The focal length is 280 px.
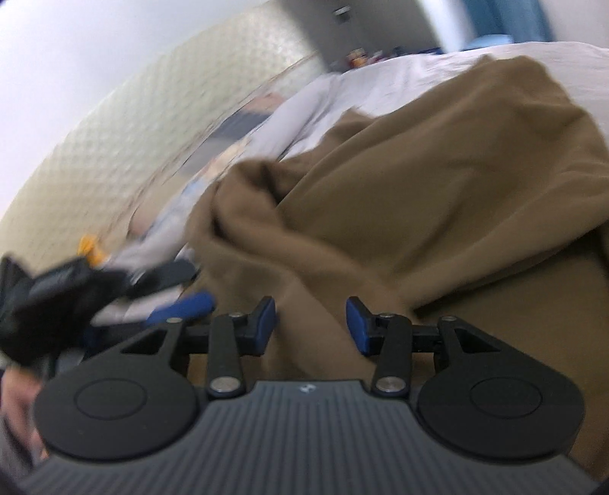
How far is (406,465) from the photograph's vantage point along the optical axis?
37 mm

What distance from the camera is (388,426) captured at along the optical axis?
1.83 inches

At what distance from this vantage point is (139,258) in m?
0.556

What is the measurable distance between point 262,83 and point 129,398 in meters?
1.212

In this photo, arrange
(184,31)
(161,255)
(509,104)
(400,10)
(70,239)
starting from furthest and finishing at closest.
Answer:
(400,10), (184,31), (70,239), (161,255), (509,104)

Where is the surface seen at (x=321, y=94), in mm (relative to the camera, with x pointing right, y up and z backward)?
(33, 442, -797)

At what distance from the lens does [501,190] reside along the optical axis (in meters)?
0.183

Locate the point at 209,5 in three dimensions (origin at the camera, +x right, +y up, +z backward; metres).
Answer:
(-0.452, 1.035, -0.885)

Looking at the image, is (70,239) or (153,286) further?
(70,239)

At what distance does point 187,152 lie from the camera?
2.983 feet

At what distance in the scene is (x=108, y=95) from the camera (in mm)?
735

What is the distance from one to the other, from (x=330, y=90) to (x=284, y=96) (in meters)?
0.337

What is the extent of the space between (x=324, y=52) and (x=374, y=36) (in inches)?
13.73

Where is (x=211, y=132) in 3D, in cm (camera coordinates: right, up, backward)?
(-36.3, 38.7, -94.3)

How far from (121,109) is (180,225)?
599 mm

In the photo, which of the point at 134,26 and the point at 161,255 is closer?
the point at 161,255

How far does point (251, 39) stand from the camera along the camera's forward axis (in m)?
0.970

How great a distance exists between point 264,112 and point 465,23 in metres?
1.540

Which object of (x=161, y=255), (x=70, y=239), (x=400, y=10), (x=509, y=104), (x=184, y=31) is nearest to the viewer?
(x=509, y=104)

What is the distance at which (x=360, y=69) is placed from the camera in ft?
2.738

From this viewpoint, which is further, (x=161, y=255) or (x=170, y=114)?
(x=170, y=114)

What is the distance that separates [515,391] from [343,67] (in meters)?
1.564

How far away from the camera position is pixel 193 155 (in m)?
0.860
